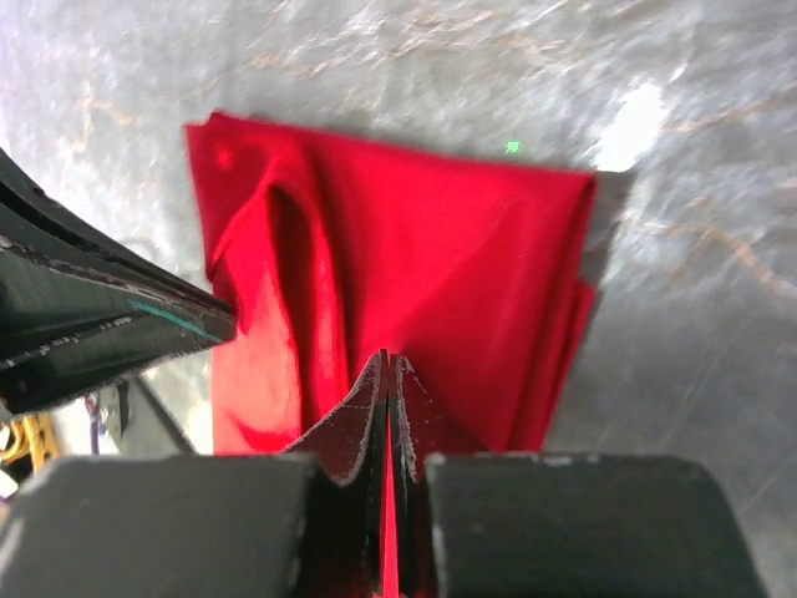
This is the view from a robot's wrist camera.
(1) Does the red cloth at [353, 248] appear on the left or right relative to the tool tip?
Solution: Hmm, left.
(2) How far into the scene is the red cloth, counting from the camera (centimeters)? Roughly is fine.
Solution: 15 centimeters, roughly.
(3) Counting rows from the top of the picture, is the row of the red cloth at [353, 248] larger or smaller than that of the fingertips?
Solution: The row number is smaller for the red cloth at [353, 248].
